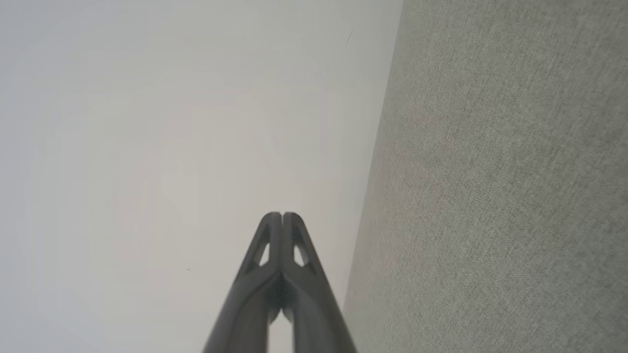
From this vantage point, how far off is the wall seen at x=82, y=123?
Answer:
49.0 centimetres
depth check: the bench seen at x=559, y=192 vs point x=58, y=155, which is farther
Answer:
point x=58, y=155
Tell me how far into the scene point x=598, y=67 sits, measured from the camera.
Answer:
13.5 centimetres
I want the one farther from the camera, point x=588, y=230 or point x=526, y=88.
Answer:
point x=526, y=88
In this picture, how far from the camera is point x=607, y=144?
Answer:
13.4 centimetres
Who is nearer to the camera, point x=584, y=256 or point x=81, y=336?
Answer:
point x=584, y=256
Roughly how far is the bench seen at x=559, y=192 from the wall seen at x=82, y=123 in the actual scene?
Answer:
58.5 centimetres
